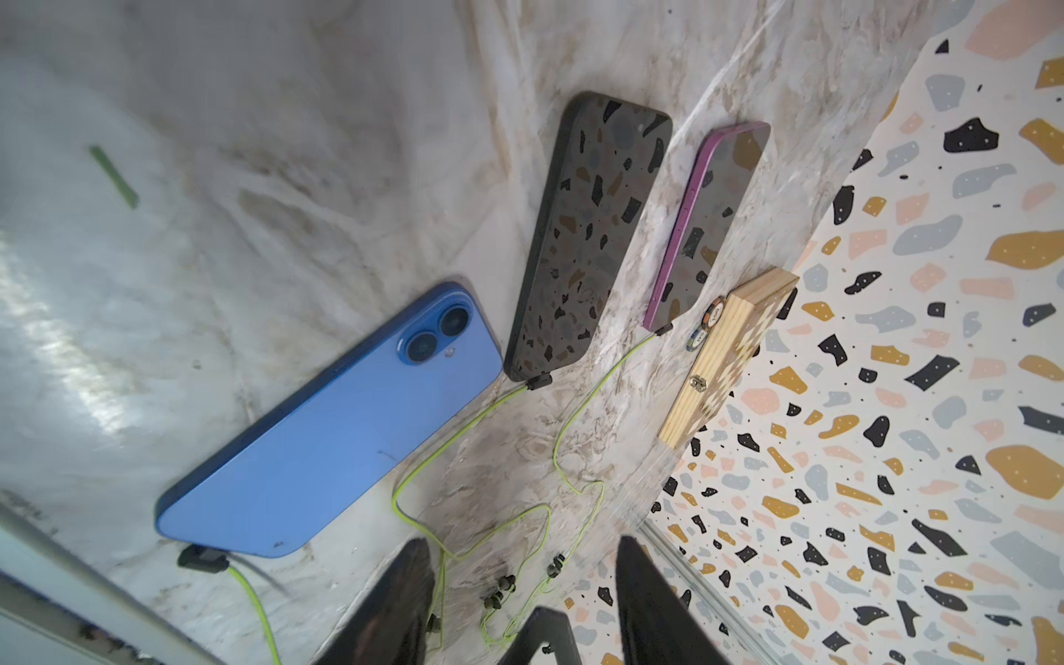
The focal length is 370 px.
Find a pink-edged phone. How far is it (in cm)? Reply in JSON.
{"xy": [729, 155], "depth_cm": 23.6}
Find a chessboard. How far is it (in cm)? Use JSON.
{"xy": [755, 301], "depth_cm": 39.9}
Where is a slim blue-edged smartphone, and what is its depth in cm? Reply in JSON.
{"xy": [264, 495], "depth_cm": 15.9}
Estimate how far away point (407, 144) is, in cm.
12.2
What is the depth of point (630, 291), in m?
0.273
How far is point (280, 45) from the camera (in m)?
0.092
